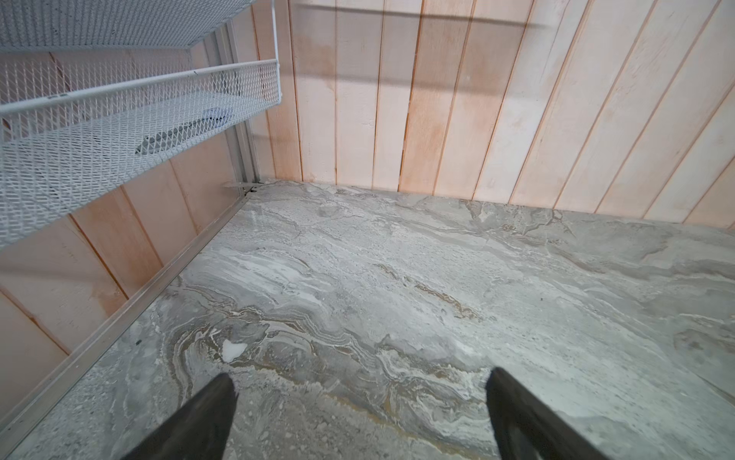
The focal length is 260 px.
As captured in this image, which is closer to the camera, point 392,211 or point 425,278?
point 425,278

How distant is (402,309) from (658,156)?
0.485m

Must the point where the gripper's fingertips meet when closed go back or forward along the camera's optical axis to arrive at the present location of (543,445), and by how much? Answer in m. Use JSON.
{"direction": "back", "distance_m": 0.029}

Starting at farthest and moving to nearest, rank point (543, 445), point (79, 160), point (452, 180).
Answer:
point (452, 180), point (79, 160), point (543, 445)

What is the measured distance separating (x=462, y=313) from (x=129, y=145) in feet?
1.010

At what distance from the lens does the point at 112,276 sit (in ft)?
0.935

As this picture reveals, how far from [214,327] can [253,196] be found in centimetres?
23.5

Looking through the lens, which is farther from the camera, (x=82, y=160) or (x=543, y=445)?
(x=82, y=160)

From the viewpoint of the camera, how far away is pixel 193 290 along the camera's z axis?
267 mm

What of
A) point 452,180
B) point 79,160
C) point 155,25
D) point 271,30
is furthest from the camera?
point 452,180

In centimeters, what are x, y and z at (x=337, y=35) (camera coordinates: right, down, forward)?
(-3.3, -27.9, 38.1)

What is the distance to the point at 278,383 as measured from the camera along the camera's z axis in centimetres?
20.1

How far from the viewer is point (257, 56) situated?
0.405 metres

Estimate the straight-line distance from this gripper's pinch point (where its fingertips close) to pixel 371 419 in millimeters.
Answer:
116

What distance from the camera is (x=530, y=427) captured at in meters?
0.070

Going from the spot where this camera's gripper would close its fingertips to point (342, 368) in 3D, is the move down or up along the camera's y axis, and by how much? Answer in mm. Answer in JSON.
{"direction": "down", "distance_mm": 49}

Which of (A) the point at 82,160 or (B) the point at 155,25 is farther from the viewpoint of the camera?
(B) the point at 155,25

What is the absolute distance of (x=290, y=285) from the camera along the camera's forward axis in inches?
10.90

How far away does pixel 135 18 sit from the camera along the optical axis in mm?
227

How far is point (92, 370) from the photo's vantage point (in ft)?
0.666

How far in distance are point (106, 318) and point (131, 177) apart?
21.3cm

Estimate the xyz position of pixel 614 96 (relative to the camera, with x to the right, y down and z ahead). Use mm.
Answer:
(369, -191, 373)

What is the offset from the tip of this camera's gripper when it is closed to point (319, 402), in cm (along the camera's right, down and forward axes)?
(-2.9, 6.4, 9.8)

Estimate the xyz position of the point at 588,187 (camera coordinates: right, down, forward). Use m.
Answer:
(0.390, -0.080, 0.439)

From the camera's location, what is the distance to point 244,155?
47.0 centimetres

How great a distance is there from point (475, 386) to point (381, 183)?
352 mm

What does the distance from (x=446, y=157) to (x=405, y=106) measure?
0.107 meters
